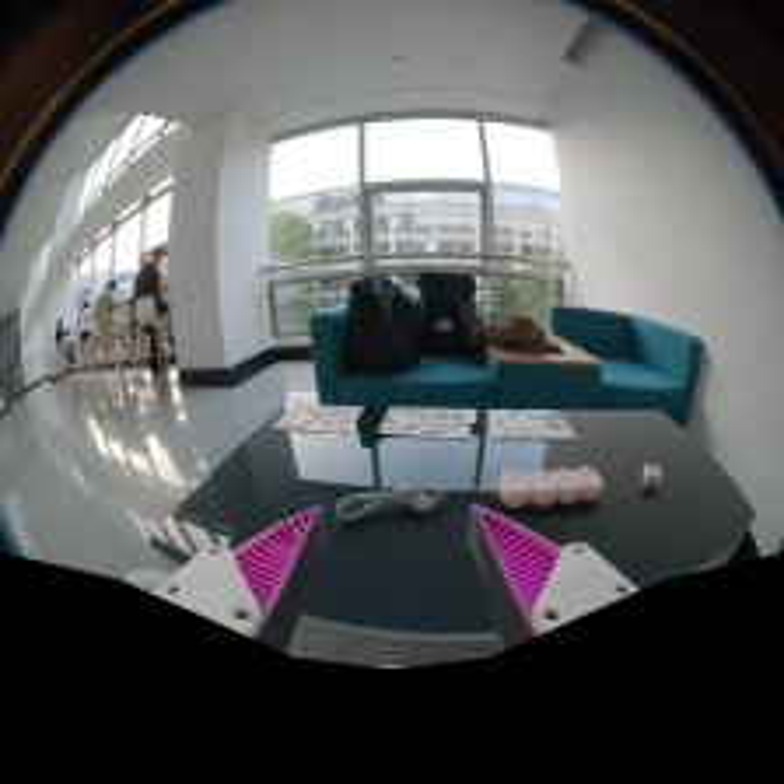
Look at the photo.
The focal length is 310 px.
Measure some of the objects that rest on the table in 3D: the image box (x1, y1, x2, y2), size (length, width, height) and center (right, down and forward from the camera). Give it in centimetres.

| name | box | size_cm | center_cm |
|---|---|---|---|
| white coiled cable | [336, 486, 444, 522] | [16.5, 4.0, 2.5] | [-0.3, 17.2, 45.3] |

